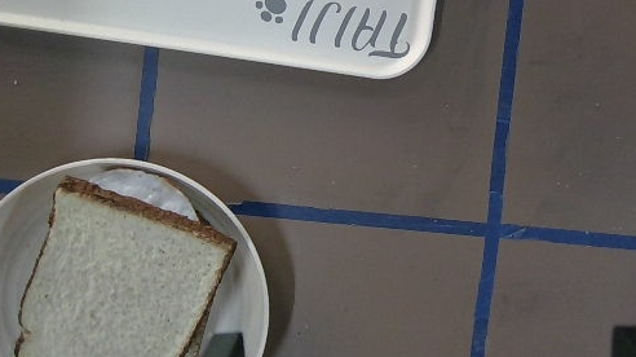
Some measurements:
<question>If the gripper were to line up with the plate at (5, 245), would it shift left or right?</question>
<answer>left</answer>
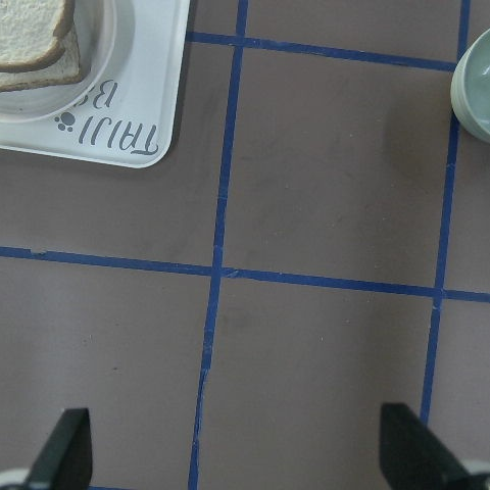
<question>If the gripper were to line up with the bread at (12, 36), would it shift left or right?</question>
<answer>left</answer>
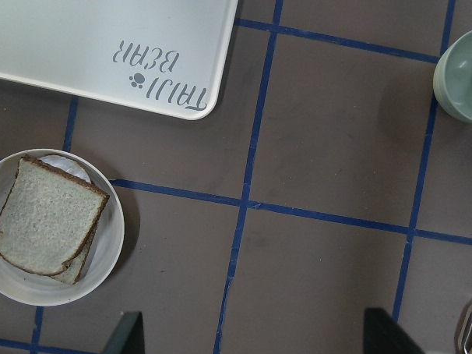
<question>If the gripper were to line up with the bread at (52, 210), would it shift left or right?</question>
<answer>left</answer>
